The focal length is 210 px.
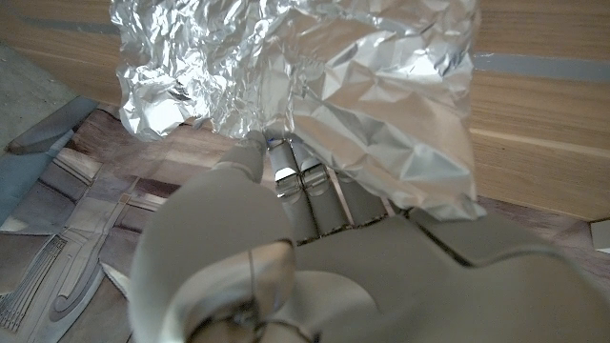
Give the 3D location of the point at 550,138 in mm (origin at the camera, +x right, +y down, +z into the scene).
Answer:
(303, -43, 257)

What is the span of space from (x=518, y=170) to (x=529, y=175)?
0.022 m

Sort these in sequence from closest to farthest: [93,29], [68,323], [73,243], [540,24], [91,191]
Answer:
[540,24], [93,29], [68,323], [73,243], [91,191]

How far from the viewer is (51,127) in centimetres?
64.7

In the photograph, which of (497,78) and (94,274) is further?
(94,274)

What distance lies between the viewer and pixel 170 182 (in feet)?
1.763

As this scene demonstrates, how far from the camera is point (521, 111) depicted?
0.240 meters

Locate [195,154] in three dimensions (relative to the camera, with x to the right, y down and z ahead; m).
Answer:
(-0.276, -0.054, 0.560)

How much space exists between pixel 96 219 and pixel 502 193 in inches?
35.31

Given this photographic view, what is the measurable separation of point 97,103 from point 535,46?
103.1 cm

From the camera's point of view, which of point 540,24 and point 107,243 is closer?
point 540,24

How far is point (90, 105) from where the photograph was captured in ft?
2.317

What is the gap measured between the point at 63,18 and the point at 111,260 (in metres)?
0.446

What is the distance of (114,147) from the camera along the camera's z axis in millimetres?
657

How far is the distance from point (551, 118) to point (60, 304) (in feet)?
2.948

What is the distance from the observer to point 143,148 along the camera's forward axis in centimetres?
61.1

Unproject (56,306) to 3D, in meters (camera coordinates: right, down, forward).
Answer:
(-0.537, 0.262, 0.469)

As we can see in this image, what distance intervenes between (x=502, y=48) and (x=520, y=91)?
0.199 feet

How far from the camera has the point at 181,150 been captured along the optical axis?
57.5cm

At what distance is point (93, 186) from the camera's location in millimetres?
602

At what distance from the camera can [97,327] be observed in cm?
42.2

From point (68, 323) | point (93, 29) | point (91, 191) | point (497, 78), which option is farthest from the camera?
point (91, 191)

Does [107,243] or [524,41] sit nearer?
[524,41]
